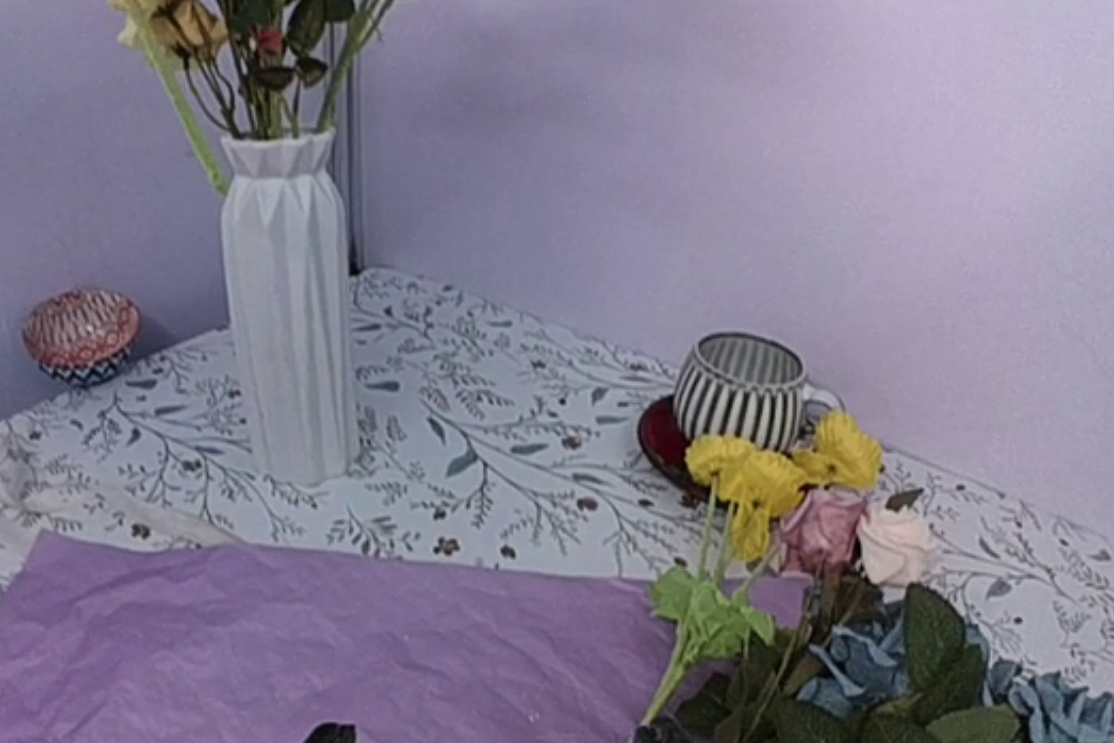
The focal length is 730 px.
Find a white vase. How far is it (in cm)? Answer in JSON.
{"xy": [284, 230], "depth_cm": 41.2}
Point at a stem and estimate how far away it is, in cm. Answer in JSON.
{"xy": [137, 13], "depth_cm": 36.0}
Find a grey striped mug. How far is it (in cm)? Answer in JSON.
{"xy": [744, 386], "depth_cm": 47.8}
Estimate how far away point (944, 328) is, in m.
0.492
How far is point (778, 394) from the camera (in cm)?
47.5
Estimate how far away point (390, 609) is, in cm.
39.7
